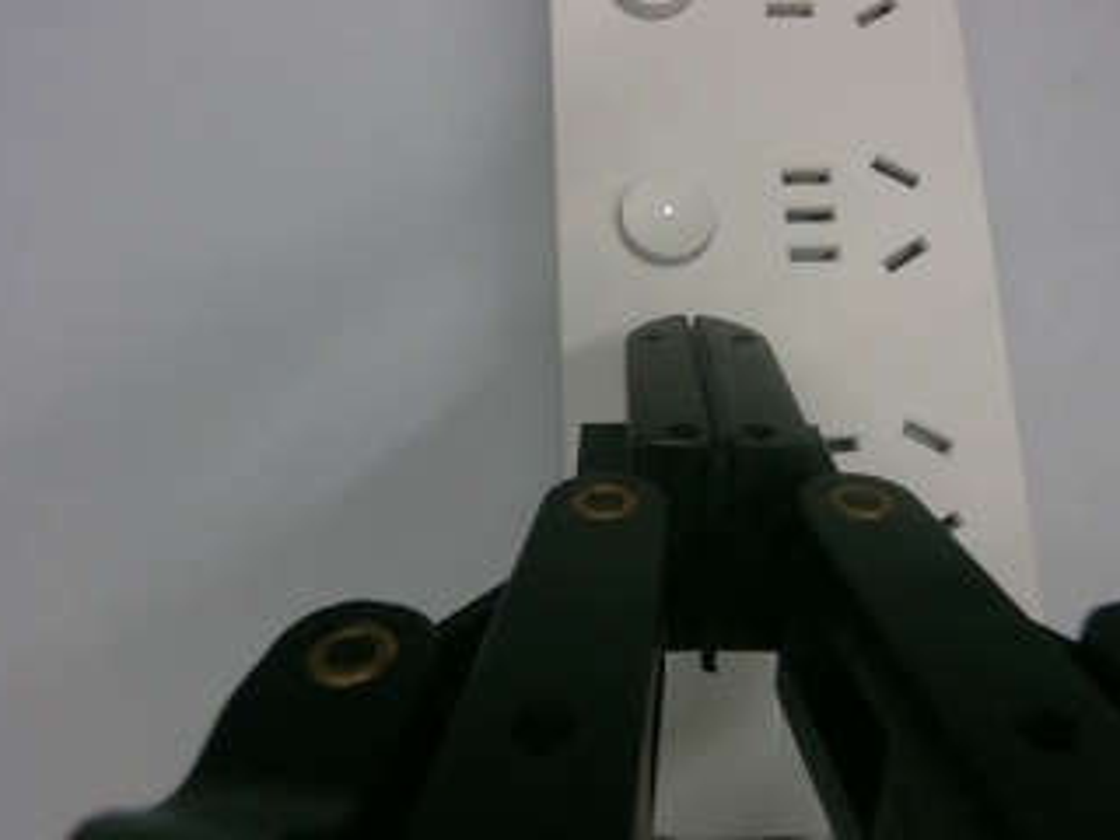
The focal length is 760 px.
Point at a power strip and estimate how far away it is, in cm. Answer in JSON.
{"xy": [775, 208], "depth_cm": 11.9}
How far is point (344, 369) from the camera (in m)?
0.14
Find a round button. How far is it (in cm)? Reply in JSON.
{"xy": [666, 218], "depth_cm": 11.7}
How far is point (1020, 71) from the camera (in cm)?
16.1
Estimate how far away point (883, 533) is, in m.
0.07
